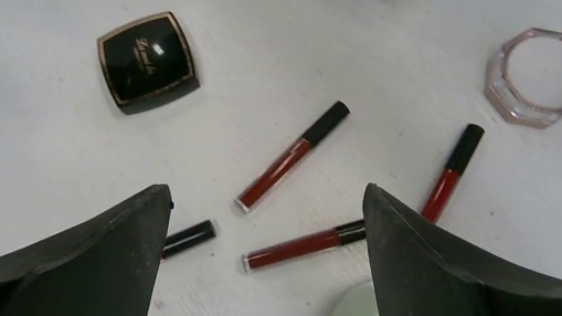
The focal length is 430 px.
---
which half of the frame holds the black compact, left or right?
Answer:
left
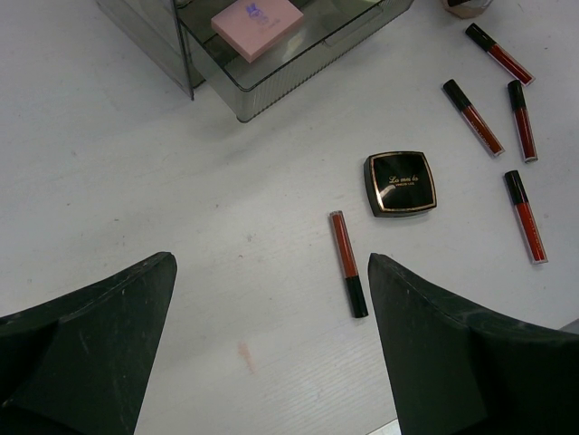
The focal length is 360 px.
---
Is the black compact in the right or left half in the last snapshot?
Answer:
right
